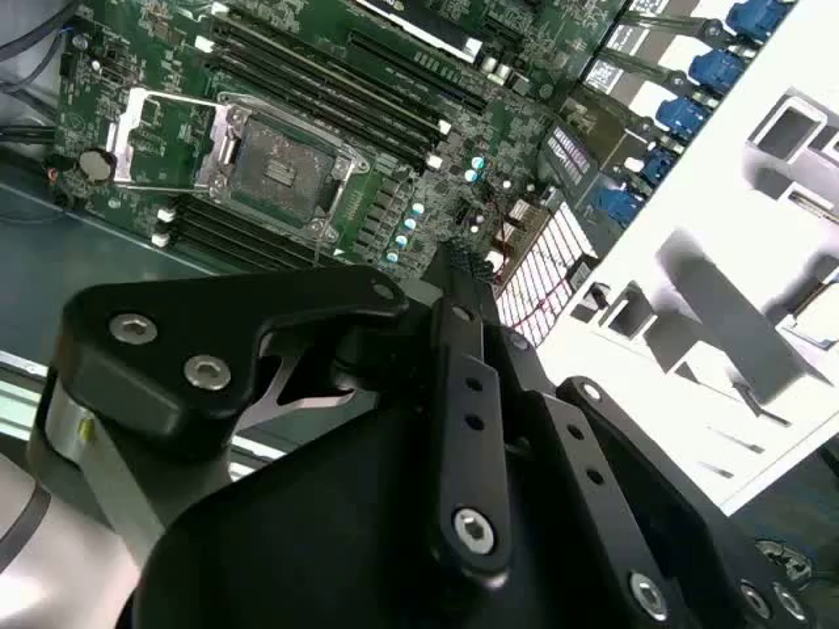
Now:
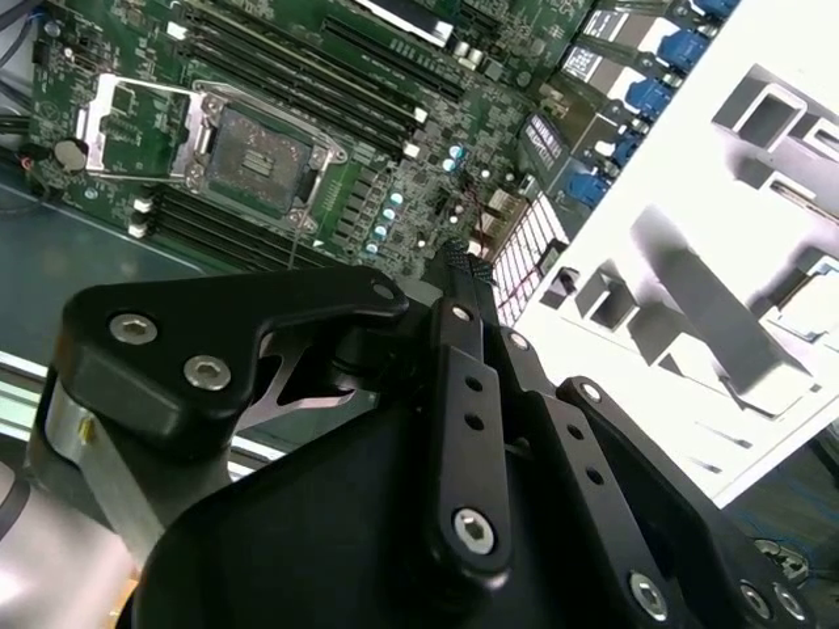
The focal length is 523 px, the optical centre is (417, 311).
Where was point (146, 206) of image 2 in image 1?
[169, 216]
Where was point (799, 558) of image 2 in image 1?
[802, 559]
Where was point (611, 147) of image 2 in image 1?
[640, 163]
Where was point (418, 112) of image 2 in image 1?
[442, 124]
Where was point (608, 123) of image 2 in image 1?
[638, 140]
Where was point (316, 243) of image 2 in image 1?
[337, 251]
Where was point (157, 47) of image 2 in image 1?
[184, 60]
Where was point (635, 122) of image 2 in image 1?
[664, 139]
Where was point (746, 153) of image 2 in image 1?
[764, 164]
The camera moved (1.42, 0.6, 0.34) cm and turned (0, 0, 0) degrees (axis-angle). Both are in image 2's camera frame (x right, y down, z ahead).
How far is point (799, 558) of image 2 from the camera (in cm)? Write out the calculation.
In image 1: (802, 559)
Lens distortion: small
With the camera's turn undone = (802, 559) rotated by (0, 0, 0) degrees = (802, 559)
Shift in x = 802 − 799 = 3 px, too small to triangulate
Depth by eye ≈ 188.3 cm
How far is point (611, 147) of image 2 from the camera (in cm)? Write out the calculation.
In image 1: (640, 163)
Lens distortion: small
With the camera's turn undone = (640, 163) rotated by (0, 0, 0) degrees = (640, 163)
Shift in x = 640 − 611 = 29 px
Pixels from centre = 640 − 417 = 223 px
Depth = (focal length × move right − pixels from centre × move ahead) / shift = (523 × 1.42 − 223 × 0.34) / 29 = (742.66 − 75.82) / 29 = 666.84 / 29 = 23.0 cm
